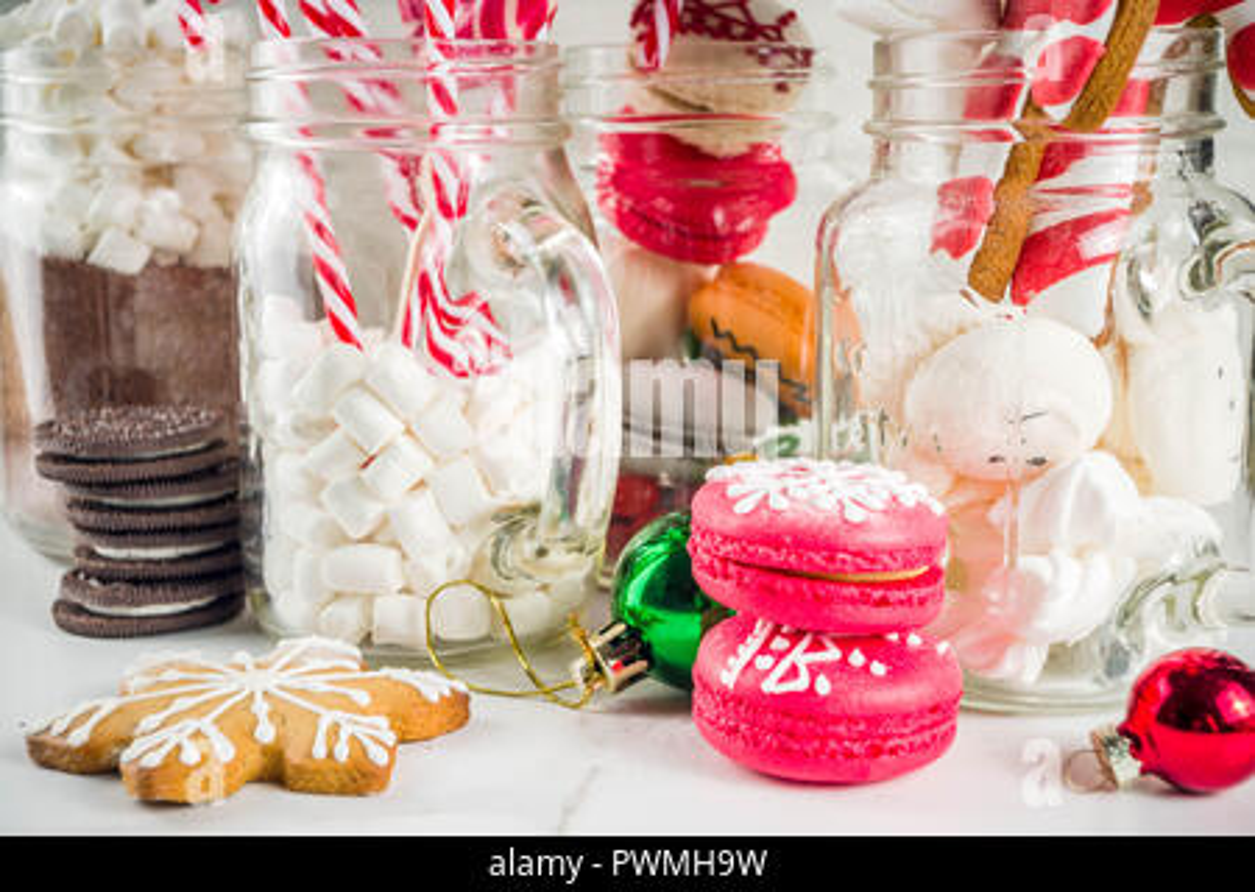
Planning a pinch grasp: is the glass mason jar located at (402, 394) narrower than the 0.03 m finger gap? no
Before I pick it up, is the white meringue cookie located at (1010, 400) wider than 0.017 m? yes
What's the spatial distance between the pink macaron located at (824, 701) and the glass mason jar located at (402, 394)? (in m) 0.120
What is the longest dimension of the pink macaron located at (824, 701)? (in m) 0.051
Before I go further, how long is the gingerbread star cookie located at (252, 723)? (in m) 0.086
